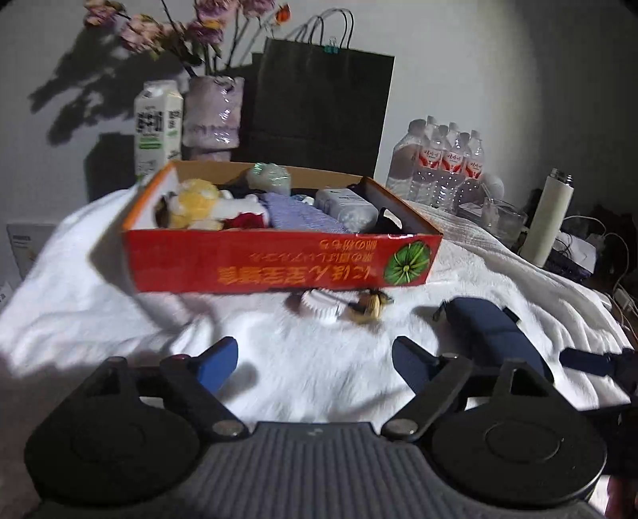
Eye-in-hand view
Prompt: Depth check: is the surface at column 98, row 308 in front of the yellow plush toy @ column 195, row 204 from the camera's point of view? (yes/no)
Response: Yes

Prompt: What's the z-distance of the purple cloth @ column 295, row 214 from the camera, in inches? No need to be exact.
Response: Seen from the camera, the purple cloth @ column 295, row 214 lies at a depth of 14 inches.

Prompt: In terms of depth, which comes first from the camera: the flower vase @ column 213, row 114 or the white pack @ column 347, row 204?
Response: In the depth comparison of the flower vase @ column 213, row 114 and the white pack @ column 347, row 204, the closer one is the white pack.

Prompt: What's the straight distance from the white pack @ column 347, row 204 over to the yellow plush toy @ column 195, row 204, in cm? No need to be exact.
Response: The direct distance between the white pack @ column 347, row 204 and the yellow plush toy @ column 195, row 204 works out to 20 centimetres.

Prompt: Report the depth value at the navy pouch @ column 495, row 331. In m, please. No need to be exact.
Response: In this image, the depth of the navy pouch @ column 495, row 331 is roughly 0.23 metres.

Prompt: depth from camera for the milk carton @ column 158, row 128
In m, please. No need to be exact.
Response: The distance between the lens and the milk carton @ column 158, row 128 is 0.44 metres.

